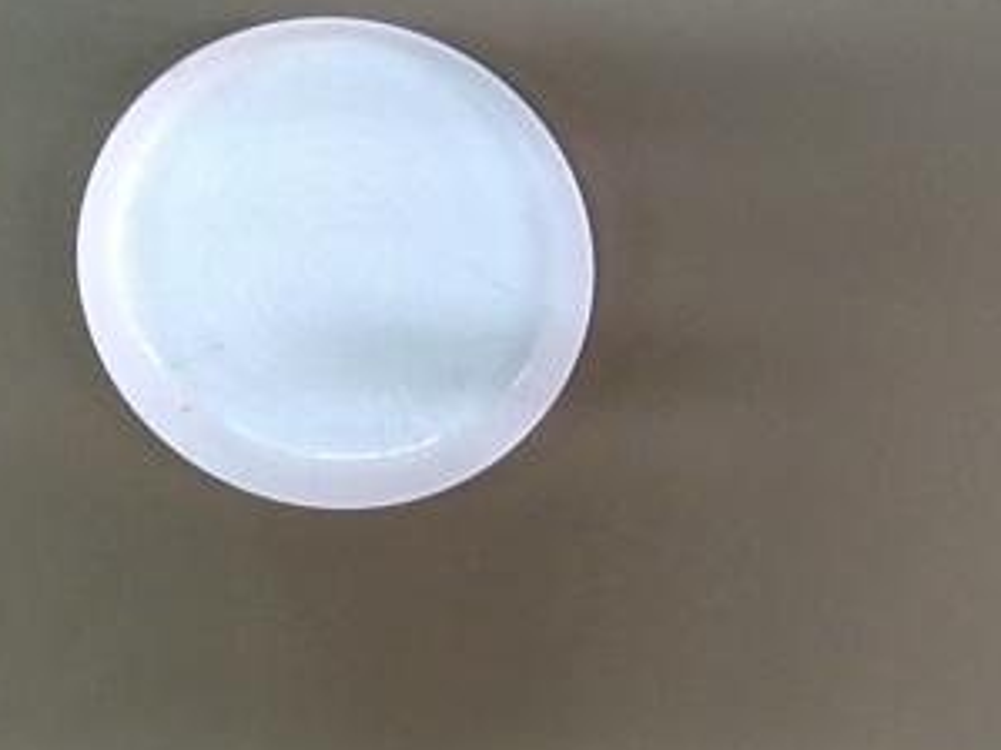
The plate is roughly 183mm across.
